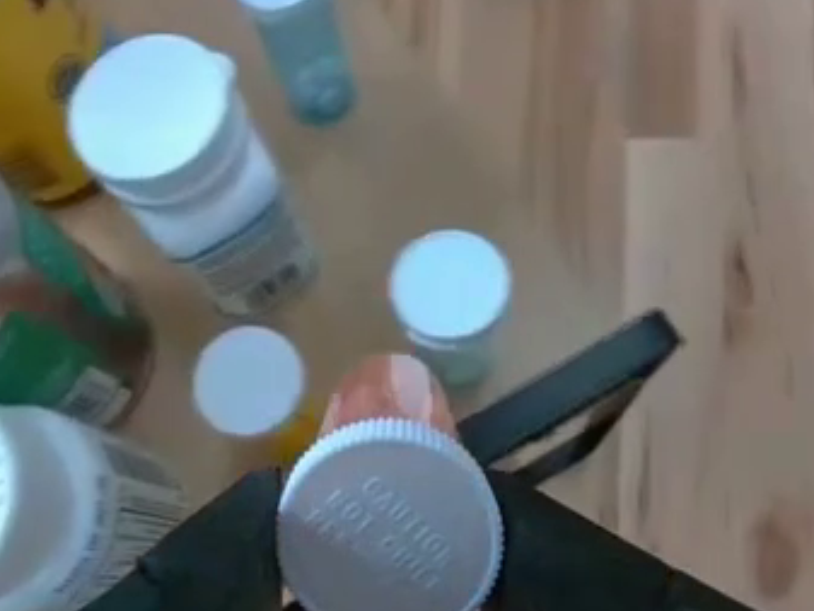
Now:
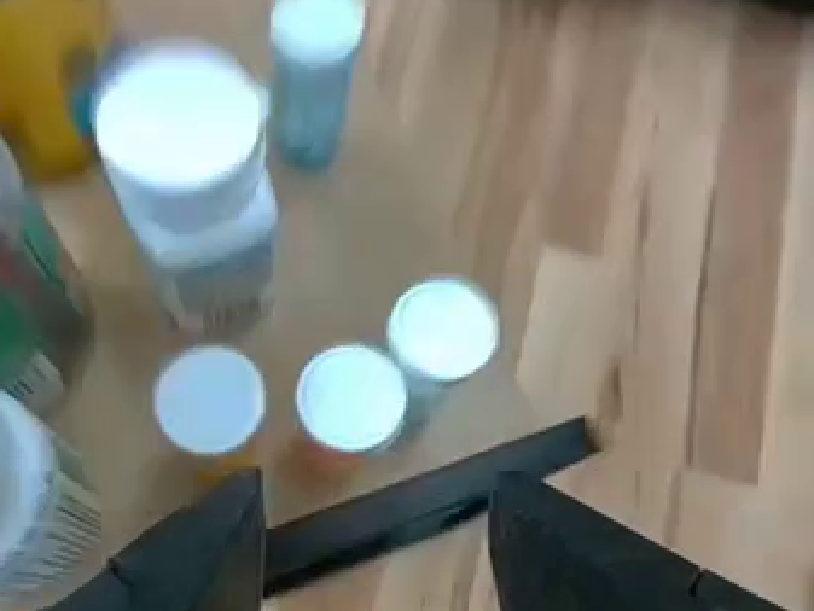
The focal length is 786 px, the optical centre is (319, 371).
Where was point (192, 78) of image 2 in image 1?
[145, 64]
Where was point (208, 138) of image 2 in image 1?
[176, 119]
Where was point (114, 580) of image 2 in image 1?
on the gripper
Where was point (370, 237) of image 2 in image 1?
[403, 174]
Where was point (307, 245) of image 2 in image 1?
[339, 198]
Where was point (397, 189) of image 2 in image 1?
[422, 116]
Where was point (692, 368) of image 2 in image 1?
out of view
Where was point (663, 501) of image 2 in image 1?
out of view
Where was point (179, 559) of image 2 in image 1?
on the gripper
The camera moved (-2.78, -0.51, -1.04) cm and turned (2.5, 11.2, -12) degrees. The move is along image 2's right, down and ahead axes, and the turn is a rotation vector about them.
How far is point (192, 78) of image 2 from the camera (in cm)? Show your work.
Same point in image 1: (145, 64)
Lens distortion: small
With the camera's turn undone = (145, 64) rotated by (-2.5, -11.2, 12) degrees = (49, 40)
Shift in x = 49 - 192 = -143 px
Pixels from centre = 49 - 319 = -270 px
Depth = (focal length * move right - pixels from centre * move ahead) / shift = (786 * (-2.78) - (-270) * (-1.04)) / (-143) = (-2185.08 - 280.8) / (-143) = -2465.88 / (-143) = 17.2 cm
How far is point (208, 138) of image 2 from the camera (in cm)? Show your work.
Same point in image 1: (176, 119)
Lens distortion: small
With the camera's turn undone = (176, 119) rotated by (-2.5, -11.2, 12) degrees = (69, 103)
Shift in x = 69 - 208 = -139 px
Pixels from centre = 69 - 319 = -250 px
Depth = (focal length * move right - pixels from centre * move ahead) / shift = (786 * (-2.78) - (-250) * (-1.04)) / (-139) = (-2185.08 - 260) / (-139) = -2445.08 / (-139) = 17.6 cm
